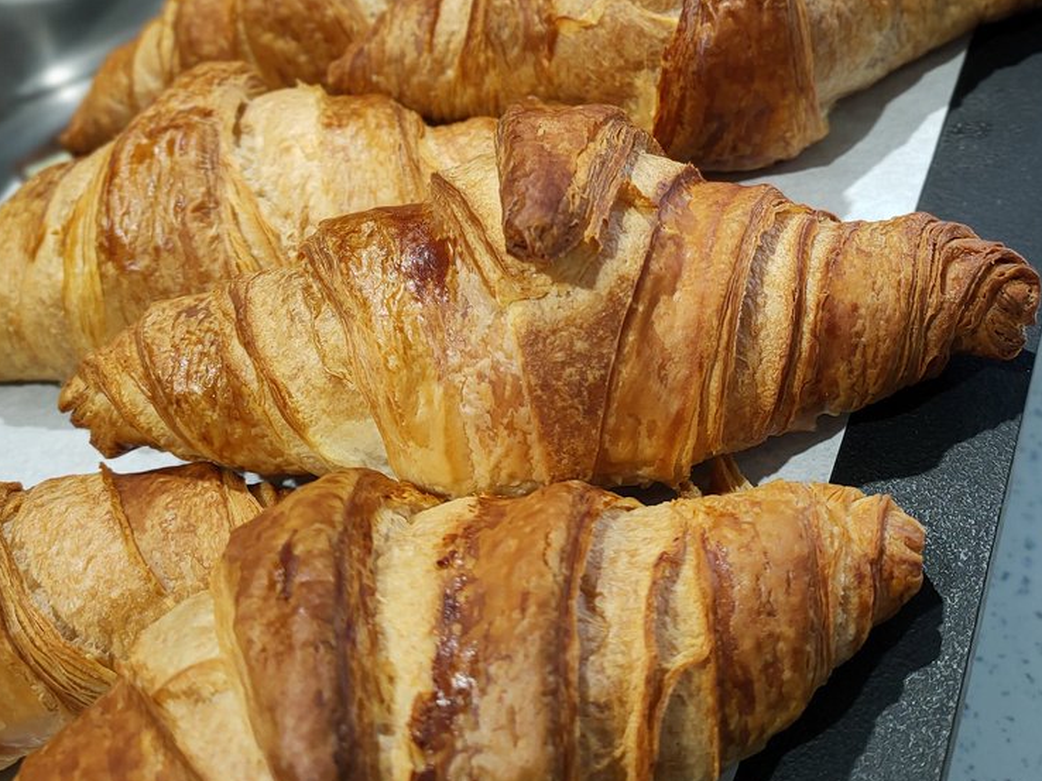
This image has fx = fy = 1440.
Depth reading at the point at (870, 271)? Tell me briefly.
Depth: 25 centimetres.

Checking: how far is the point at (870, 271) from the golden croissant @ (555, 328)? Answer in a sentence.
It comes to 5 centimetres.

Measure how far the point at (204, 749) and the point at (1015, 613) are from each other. Tell me briefly.
Best guess: 18 centimetres.

How far back from the lens is the golden croissant @ (555, 328)? Answer in a sentence.
I'd say 24 centimetres.

depth of the point at (174, 774)
Tell me briefly.
Somewhere near 20 centimetres.

